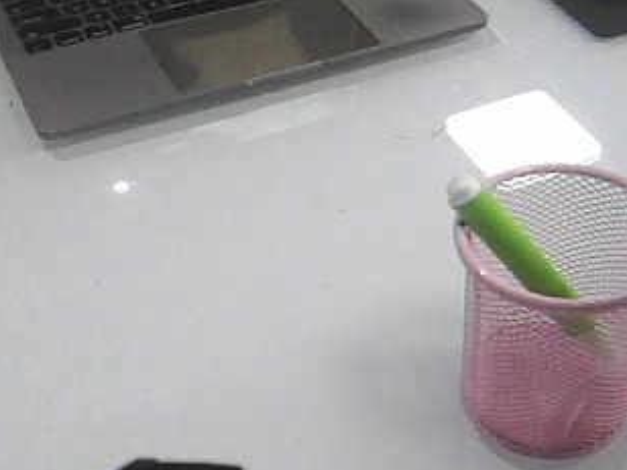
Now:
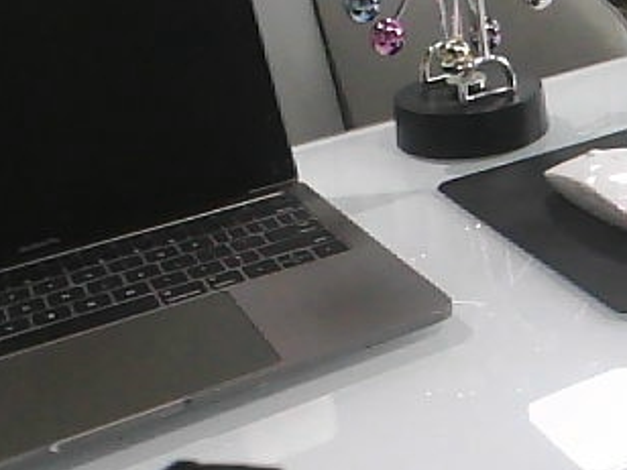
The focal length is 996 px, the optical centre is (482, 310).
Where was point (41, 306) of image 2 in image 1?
out of view
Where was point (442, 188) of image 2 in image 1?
out of view
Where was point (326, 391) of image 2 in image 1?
[409, 67]
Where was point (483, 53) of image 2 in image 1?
out of view
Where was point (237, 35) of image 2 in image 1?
out of view
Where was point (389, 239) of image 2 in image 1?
out of view
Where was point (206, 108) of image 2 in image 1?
out of view
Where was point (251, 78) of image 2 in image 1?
out of view
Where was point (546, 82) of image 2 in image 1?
out of view
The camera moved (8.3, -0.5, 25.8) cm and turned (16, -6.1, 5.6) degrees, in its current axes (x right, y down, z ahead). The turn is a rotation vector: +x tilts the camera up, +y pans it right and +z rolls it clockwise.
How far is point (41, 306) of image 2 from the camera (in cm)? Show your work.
In image 1: out of view, so can't triangulate
Depth by eye ~ 49.4 cm
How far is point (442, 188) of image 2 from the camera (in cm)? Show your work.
In image 1: out of view, so can't triangulate
Depth by eye ~ 60.8 cm
